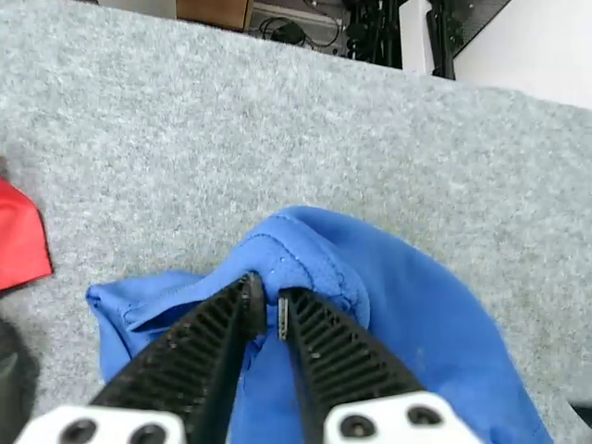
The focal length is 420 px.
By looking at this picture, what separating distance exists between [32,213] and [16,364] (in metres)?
0.10

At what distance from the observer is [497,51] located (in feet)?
3.03

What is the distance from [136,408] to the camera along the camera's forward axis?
81 millimetres

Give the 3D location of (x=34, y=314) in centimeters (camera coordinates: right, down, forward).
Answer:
(-16.6, 6.5, 27.9)

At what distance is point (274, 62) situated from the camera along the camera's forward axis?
1.205 ft

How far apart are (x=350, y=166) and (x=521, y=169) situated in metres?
0.15

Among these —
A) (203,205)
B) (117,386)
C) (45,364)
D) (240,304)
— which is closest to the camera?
(117,386)

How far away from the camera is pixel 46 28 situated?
34.3 centimetres

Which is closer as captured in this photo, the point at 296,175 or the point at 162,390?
the point at 162,390

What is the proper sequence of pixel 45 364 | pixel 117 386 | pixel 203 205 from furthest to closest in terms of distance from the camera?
pixel 203 205 → pixel 45 364 → pixel 117 386

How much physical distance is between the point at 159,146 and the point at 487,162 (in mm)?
278

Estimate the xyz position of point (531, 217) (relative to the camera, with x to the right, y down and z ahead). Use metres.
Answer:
(0.208, 0.001, 0.358)

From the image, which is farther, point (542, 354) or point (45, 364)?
point (542, 354)

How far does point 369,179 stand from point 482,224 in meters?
0.10

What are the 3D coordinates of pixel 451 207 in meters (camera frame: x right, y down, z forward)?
(0.138, -0.008, 0.350)

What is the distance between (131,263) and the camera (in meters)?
0.30

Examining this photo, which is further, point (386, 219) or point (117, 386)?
point (386, 219)

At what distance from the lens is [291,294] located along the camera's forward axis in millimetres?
130

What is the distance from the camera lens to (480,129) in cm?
37.8

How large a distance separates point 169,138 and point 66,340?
16.2 centimetres

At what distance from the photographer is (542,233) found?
355 millimetres

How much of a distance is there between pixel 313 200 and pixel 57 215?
0.19 metres

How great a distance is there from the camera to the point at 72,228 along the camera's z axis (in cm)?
30.1
